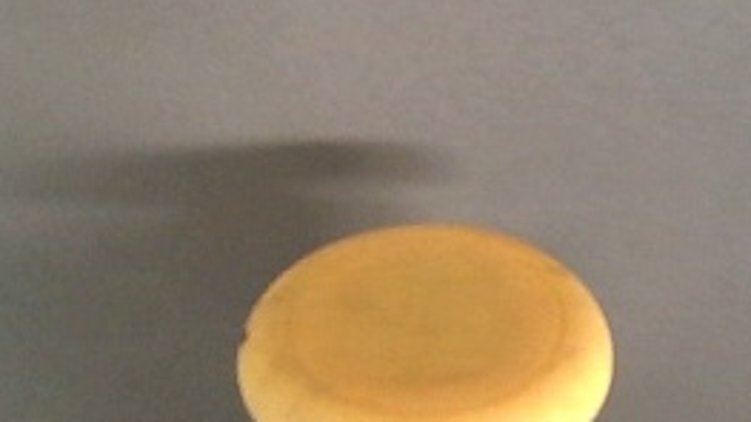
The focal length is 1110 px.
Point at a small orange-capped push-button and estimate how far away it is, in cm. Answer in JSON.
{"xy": [424, 354], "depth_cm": 11.2}
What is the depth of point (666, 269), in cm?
16.5
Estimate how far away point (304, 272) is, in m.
0.12
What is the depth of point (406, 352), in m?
0.11
